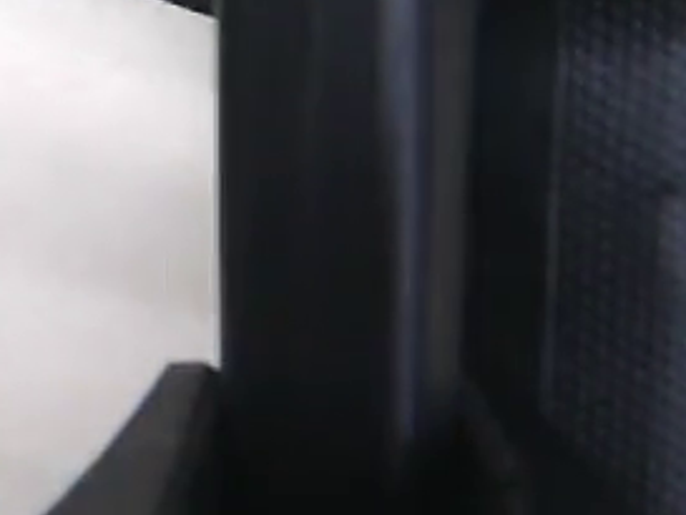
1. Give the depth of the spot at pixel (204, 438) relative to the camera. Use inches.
4.0 in
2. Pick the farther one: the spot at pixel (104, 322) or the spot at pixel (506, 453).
The spot at pixel (104, 322)
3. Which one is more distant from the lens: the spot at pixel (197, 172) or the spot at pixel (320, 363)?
The spot at pixel (197, 172)
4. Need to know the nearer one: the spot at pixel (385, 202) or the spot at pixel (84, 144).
The spot at pixel (385, 202)
